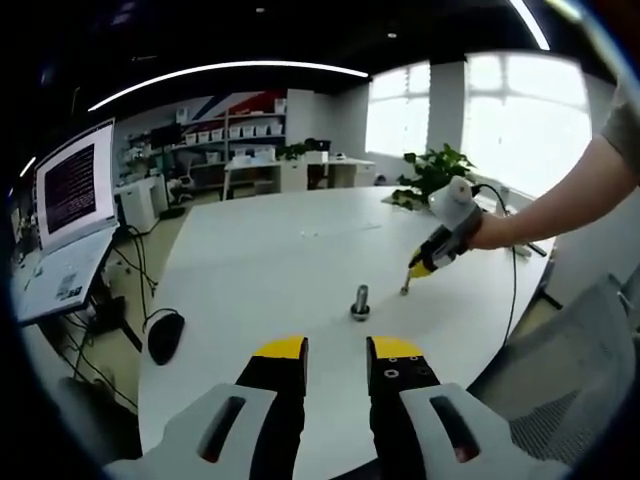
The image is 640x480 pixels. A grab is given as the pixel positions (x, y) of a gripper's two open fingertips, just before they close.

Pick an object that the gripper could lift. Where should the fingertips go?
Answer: [[343, 300], [378, 303]]

